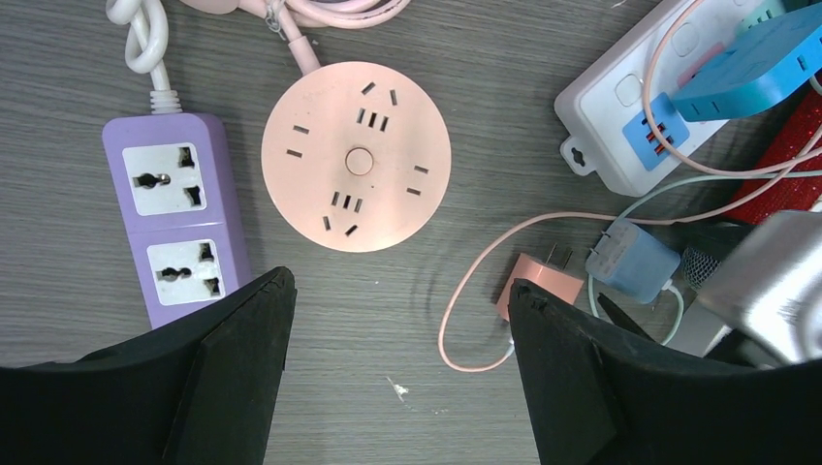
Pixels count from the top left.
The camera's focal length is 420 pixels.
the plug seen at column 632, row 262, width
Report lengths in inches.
2.0 in
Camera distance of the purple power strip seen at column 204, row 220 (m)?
0.214 m
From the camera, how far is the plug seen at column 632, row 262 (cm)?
26.4 cm
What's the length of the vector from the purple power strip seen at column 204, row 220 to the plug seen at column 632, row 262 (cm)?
25.3 cm
